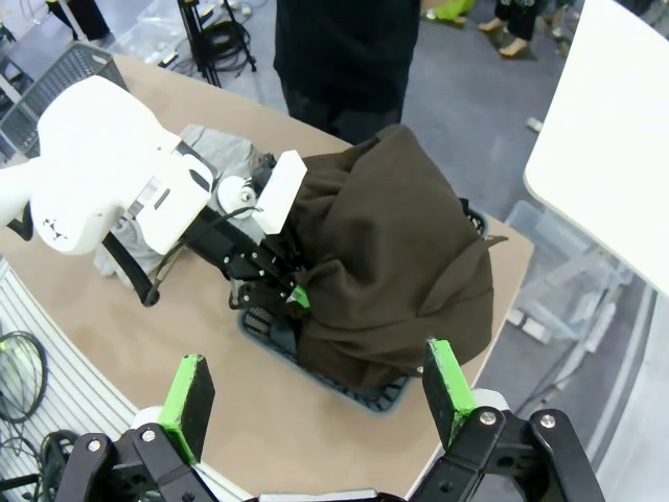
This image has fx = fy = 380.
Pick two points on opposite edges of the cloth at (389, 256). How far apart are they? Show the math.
True size: about 20.0 cm
Edge pixels: (307, 262), (487, 249)
Size in pixels = sqrt((487 - 307)^2 + (262 - 249)^2) = 180 px
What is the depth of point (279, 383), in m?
0.553
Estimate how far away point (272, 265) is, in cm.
39.3
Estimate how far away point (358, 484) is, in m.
0.499
